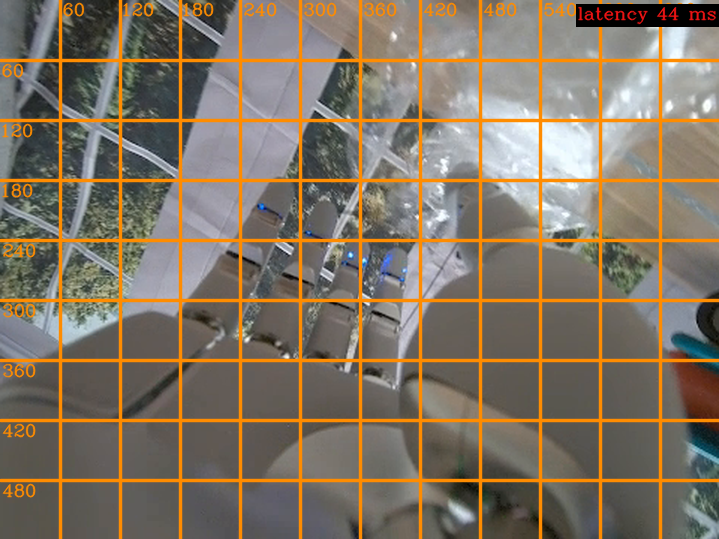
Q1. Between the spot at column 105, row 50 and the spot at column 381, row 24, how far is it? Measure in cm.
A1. about 44.5 cm

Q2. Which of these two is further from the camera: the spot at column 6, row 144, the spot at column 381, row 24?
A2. the spot at column 6, row 144

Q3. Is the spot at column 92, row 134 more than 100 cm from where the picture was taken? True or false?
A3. false

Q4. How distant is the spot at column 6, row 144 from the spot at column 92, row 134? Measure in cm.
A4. about 17.4 cm

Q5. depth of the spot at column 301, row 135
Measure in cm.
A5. about 51.8 cm

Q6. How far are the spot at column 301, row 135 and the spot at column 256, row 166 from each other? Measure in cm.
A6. about 8.6 cm

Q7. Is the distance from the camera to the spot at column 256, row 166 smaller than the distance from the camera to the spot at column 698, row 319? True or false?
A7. false

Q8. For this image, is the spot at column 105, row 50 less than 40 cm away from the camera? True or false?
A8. false

